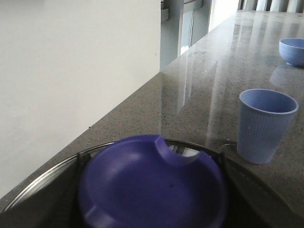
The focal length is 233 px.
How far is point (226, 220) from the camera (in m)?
0.08
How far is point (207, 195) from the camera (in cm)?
8.3
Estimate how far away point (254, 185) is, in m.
0.08
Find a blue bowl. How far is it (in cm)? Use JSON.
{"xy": [292, 50], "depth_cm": 76.5}
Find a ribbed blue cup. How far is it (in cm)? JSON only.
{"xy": [263, 125], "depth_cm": 34.4}
